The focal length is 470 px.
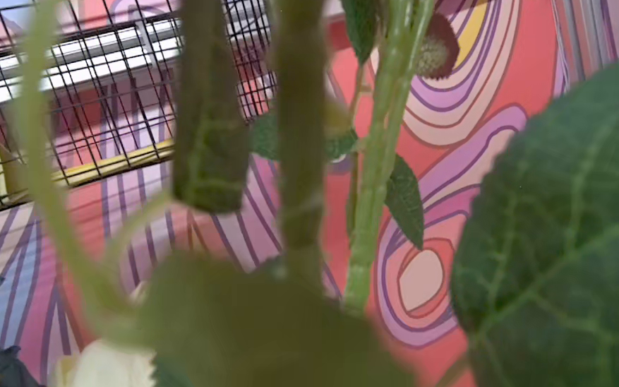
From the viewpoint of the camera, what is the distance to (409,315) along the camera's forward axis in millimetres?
491

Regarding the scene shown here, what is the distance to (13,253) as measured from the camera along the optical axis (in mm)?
365

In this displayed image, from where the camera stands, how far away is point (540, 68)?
0.544 metres

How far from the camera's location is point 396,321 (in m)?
0.487

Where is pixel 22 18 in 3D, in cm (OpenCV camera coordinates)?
(-21.2, -12.0, 36.7)

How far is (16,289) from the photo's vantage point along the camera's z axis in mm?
367

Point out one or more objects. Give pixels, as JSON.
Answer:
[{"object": "blurred green stem", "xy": [300, 116]}]

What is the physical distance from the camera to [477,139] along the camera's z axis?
516mm

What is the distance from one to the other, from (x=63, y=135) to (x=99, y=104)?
0.034m

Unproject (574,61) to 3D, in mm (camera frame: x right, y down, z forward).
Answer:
(310, -143, 553)

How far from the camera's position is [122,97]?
369 mm

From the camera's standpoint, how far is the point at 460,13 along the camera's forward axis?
49.8cm

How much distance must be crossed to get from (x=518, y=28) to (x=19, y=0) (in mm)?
474
